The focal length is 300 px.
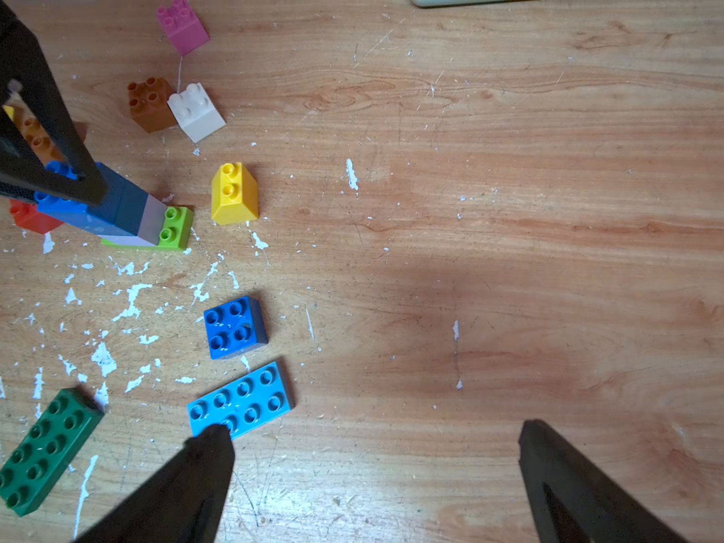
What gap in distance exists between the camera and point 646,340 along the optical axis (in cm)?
20.1

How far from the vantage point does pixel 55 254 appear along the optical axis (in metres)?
0.258

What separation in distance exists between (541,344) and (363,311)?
0.126m

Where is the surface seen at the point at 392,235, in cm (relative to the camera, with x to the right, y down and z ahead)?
(2.4, -2.6, 23.5)

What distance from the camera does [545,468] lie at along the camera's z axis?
85mm

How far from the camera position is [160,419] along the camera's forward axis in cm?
21.9

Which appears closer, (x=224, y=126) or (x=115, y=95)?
(x=224, y=126)

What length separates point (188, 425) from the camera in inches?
8.51

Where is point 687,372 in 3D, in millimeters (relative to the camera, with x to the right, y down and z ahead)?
(216, 62, 194)

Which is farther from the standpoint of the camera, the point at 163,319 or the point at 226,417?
the point at 163,319

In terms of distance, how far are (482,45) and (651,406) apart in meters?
0.299

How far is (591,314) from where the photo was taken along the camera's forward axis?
208mm

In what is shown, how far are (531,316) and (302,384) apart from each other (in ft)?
0.547

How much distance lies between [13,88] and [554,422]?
36.9 centimetres

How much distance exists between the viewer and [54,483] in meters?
0.215

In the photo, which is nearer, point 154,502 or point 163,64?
point 154,502

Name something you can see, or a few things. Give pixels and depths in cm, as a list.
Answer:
- light blue plate (241, 399): 20.7 cm

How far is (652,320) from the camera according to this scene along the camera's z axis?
203 mm
